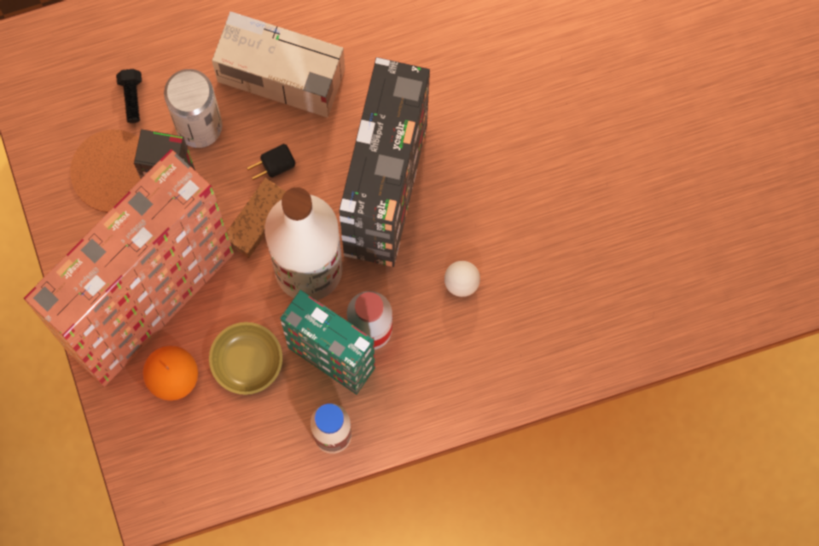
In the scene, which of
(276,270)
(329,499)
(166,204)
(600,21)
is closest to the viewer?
(166,204)

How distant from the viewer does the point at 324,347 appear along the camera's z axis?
7.339 feet

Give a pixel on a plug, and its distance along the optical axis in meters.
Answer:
(275, 161), 2.437 meters

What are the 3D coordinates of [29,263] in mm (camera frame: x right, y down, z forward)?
(-578, -15, 3315)

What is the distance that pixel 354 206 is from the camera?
2232mm

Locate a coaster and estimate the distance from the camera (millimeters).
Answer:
(105, 168), 2454 millimeters

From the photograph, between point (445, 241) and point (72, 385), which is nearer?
point (445, 241)

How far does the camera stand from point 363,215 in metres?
2.23

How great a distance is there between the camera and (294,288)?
2.37m

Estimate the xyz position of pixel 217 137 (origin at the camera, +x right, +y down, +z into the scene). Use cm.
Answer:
(-21.6, -15.3, 246.2)

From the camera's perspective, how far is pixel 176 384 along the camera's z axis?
92.71 inches

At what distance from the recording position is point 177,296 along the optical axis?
93.30 inches

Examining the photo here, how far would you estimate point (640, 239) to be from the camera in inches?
96.24

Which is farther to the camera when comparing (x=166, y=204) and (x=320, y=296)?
(x=320, y=296)

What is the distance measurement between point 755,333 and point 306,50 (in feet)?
1.93

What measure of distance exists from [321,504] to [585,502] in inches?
15.49

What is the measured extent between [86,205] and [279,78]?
264mm

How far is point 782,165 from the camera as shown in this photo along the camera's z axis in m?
2.46

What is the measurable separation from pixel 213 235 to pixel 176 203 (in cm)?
16.3
